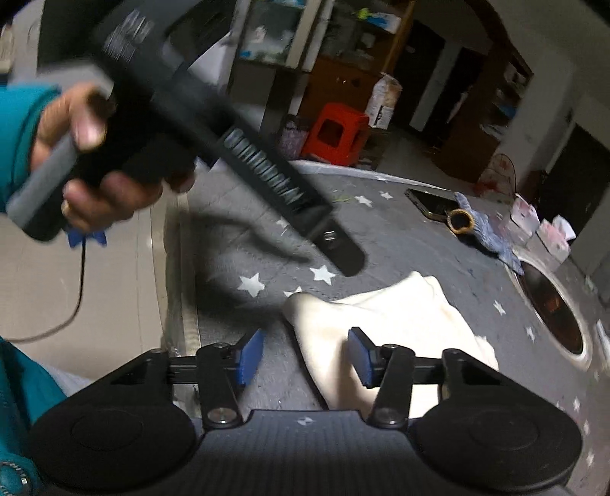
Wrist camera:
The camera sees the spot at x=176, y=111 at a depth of 78mm.
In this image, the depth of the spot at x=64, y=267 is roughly 815mm.
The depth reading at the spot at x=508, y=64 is 2172mm.
